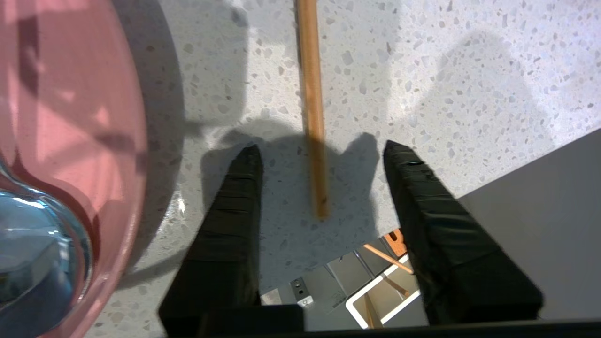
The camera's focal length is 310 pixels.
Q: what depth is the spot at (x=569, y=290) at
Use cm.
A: The depth is 37.7 cm.
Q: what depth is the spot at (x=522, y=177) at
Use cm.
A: The depth is 38.5 cm.
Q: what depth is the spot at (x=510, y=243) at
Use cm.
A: The depth is 44.6 cm.
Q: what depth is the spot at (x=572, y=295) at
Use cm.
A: The depth is 37.5 cm.
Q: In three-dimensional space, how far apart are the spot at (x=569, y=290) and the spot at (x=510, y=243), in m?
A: It comes to 0.085 m.
